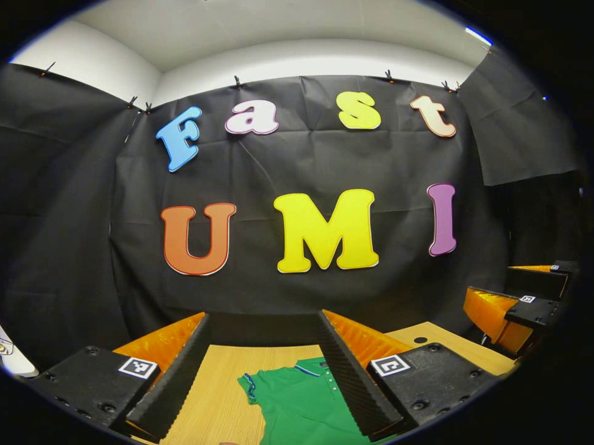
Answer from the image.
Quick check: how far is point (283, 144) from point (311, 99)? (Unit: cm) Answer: 30.1 centimetres
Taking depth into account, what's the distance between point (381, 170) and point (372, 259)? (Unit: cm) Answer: 36.4 centimetres
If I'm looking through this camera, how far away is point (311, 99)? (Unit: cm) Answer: 70.3 centimetres
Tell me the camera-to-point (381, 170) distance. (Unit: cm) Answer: 67.6 centimetres
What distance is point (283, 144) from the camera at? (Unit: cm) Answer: 67.7 centimetres
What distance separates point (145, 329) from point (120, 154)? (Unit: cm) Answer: 90.1 centimetres
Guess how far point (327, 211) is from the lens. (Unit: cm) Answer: 66.3 centimetres
